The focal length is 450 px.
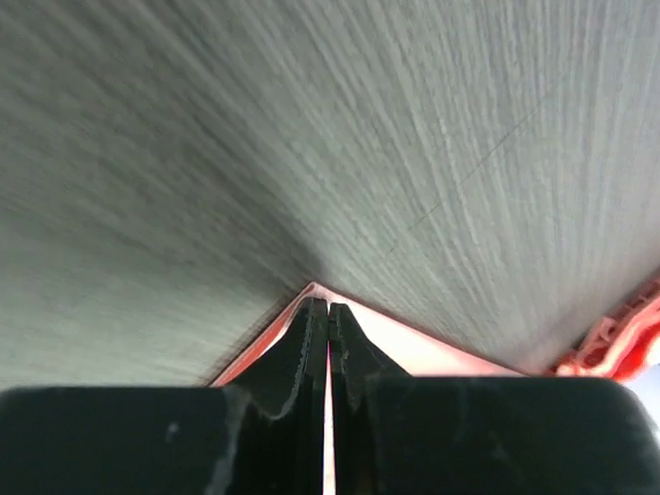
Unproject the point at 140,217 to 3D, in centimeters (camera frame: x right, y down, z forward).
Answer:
(-4.1, -0.6, 9.8)

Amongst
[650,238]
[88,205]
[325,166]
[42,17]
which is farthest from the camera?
[650,238]

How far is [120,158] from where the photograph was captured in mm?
86

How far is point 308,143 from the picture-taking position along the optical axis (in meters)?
0.11

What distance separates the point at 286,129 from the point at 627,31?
120 mm

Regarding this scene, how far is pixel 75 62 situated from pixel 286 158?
0.155 ft

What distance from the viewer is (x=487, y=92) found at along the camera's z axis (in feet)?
0.42

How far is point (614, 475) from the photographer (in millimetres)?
29

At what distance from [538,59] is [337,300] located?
9.9 cm

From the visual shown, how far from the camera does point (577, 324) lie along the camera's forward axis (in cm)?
43.1

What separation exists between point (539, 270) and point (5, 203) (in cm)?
25.3

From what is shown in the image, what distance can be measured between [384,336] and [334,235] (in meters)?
0.09

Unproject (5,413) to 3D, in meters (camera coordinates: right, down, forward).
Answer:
(-0.024, 0.012, 0.033)

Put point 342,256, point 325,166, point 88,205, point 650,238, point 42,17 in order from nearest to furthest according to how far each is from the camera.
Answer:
1. point 42,17
2. point 88,205
3. point 325,166
4. point 342,256
5. point 650,238

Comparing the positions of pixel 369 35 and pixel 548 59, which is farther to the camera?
pixel 548 59

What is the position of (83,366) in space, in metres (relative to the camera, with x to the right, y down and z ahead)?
(-0.066, 0.032, 0.121)

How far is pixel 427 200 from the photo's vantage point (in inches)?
5.88

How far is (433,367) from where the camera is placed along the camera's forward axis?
27.8cm

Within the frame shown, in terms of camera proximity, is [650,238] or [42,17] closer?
[42,17]

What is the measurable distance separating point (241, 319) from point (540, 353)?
1.257ft

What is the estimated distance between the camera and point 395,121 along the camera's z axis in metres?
0.12

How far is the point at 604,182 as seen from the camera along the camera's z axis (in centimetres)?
21.8

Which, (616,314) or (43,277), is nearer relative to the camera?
(43,277)
